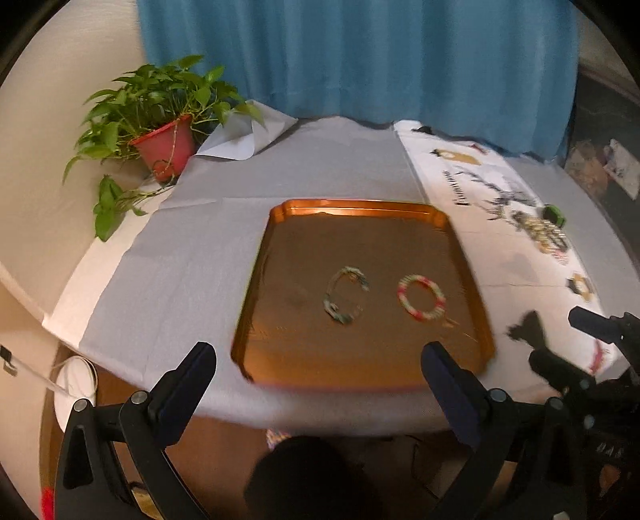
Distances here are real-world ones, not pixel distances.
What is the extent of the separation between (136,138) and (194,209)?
23.3 cm

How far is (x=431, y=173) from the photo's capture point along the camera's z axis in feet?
1.356

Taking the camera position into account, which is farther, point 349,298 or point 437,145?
point 437,145

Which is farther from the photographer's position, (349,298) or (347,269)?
(347,269)

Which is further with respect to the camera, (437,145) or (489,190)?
(437,145)

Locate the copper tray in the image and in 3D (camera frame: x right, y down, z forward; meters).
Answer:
(360, 206), at (0.059, -0.092, 0.337)

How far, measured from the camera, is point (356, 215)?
337 millimetres

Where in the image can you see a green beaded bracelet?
(332, 308)

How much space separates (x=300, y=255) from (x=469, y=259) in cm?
21.6

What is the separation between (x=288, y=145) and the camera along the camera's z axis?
52.5 centimetres

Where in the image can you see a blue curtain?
(360,60)

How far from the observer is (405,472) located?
1.606ft

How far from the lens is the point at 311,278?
272 millimetres

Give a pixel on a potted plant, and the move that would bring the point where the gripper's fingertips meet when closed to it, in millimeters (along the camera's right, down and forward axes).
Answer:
[160,136], offset (-316, -305, 233)

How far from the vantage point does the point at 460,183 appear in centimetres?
39.3

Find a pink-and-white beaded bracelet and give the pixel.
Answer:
[420, 278]

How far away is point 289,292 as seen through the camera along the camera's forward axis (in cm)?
26.3

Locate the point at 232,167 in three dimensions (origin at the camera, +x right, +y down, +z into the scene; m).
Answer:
(-0.187, -0.226, 0.476)

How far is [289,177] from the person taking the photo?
16.50 inches

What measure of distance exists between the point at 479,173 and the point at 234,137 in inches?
21.83

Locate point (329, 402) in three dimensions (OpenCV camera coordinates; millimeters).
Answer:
(9, 109, 186)

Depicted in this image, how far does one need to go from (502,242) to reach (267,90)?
2.041 ft
